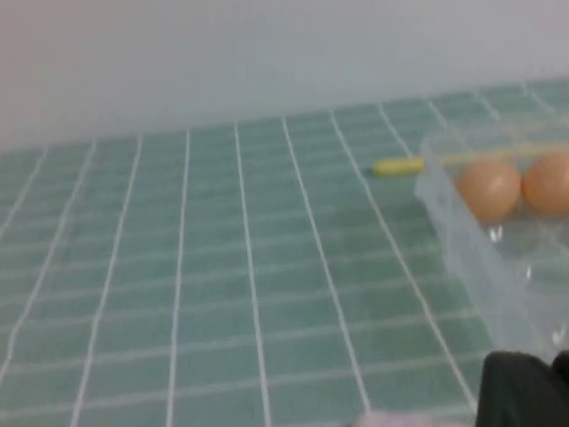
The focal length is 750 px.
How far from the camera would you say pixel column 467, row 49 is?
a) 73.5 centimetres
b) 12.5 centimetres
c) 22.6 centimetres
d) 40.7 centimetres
a

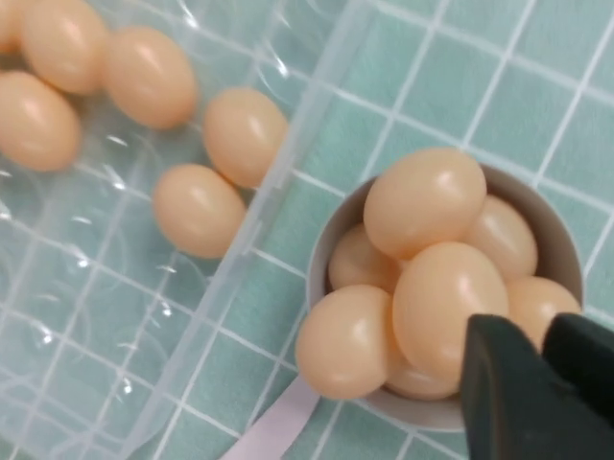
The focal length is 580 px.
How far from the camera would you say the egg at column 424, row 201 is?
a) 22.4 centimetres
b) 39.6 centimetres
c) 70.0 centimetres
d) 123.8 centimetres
a

